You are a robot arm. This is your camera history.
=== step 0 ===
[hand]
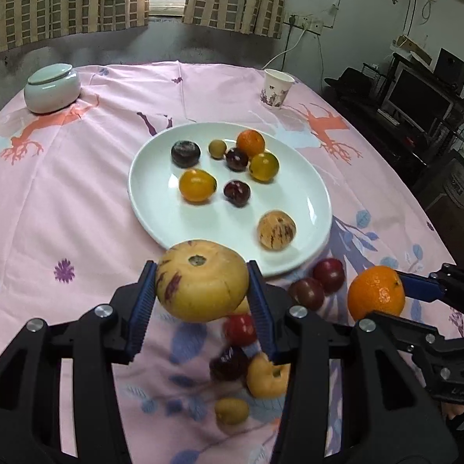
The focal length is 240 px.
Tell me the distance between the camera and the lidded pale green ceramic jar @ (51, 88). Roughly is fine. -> 38 cm
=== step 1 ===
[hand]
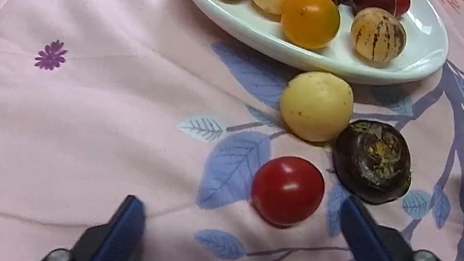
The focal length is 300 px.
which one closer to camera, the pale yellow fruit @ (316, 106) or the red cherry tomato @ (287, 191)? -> the red cherry tomato
